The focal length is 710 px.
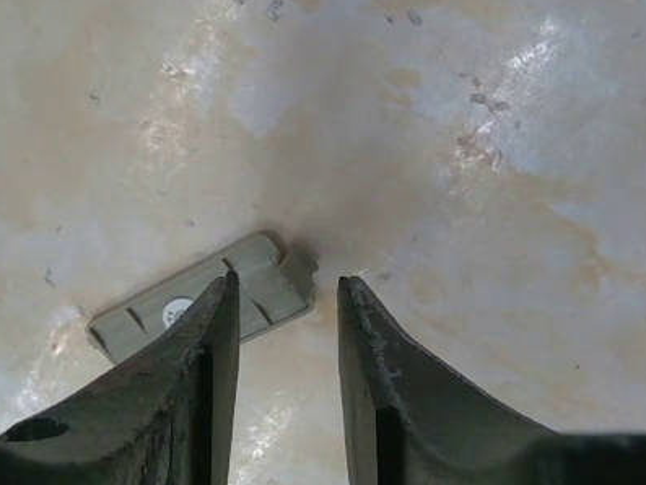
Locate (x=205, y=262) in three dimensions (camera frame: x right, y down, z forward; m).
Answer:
(-0.028, 0.005, 0.169)

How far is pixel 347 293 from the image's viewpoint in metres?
0.13

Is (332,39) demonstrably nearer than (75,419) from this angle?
No

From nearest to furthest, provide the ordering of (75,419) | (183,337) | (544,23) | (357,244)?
(75,419), (183,337), (544,23), (357,244)

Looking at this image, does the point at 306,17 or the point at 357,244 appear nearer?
the point at 306,17

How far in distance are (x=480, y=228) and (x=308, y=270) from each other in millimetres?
42

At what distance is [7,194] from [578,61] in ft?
0.43

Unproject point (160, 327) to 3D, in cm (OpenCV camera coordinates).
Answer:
(-4.1, 2.1, 17.9)

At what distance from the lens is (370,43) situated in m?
0.14

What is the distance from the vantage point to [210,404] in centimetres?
10.5

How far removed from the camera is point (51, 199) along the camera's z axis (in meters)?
0.17

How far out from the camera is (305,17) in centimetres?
14.2

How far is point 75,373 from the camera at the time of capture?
0.19 m

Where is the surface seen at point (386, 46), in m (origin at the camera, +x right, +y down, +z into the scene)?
(0.013, -0.041, 0.145)

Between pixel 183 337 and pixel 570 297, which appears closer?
pixel 183 337

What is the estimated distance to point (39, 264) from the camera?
0.569ft

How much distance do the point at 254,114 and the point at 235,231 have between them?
30 millimetres

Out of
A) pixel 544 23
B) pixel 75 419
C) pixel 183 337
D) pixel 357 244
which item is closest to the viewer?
pixel 75 419

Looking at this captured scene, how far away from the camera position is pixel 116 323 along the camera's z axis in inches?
7.05

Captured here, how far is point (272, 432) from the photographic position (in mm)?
195

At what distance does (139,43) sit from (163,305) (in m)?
0.07

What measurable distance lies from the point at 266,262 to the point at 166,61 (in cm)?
5.2

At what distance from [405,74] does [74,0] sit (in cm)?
7.1
